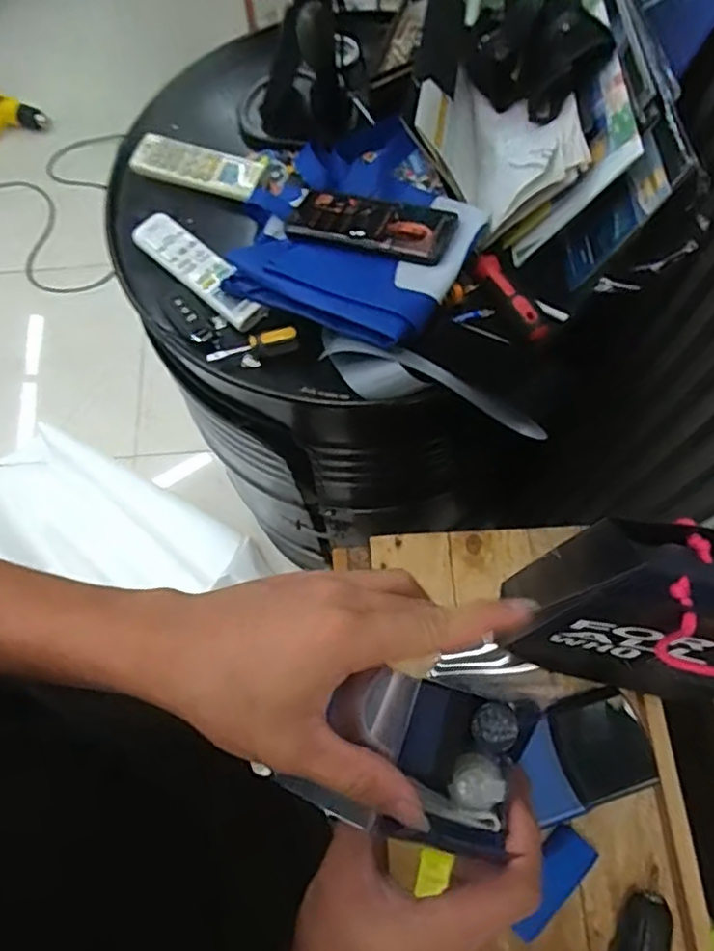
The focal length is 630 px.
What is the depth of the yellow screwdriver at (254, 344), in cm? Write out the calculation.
Edge pixels: (206, 359), (297, 334)
Real span across the line of sight ≈ 9.5 cm
Span in the image = √((297 - 206)² + (359 - 334)²) = 94 px
Distance = focal length × real span / span in the image = 630 × 9.5 / 94 = 63.7 cm
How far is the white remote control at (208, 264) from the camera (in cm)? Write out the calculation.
Edge pixels: (143, 222), (260, 320)
Real span across the line of sight ≈ 16.2 cm
Span in the image = √((260 - 143)² + (320 - 222)²) = 153 px
Distance = focal length × real span / span in the image = 630 × 16.2 / 153 = 66.7 cm
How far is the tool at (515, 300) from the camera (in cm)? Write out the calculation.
Edge pixels: (477, 257), (541, 340)
Real span across the line of sight ≈ 10.7 cm
Span in the image = √((541 - 477)² + (340 - 257)²) = 105 px
Distance = focal length × real span / span in the image = 630 × 10.7 / 105 = 64.2 cm
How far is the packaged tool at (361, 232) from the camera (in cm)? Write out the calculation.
Edge pixels: (294, 207), (450, 241)
Real span across the line of sight ≈ 16.4 cm
Span in the image = √((450 - 294)² + (241 - 207)²) = 160 px
Distance = focal length × real span / span in the image = 630 × 16.4 / 160 = 64.6 cm
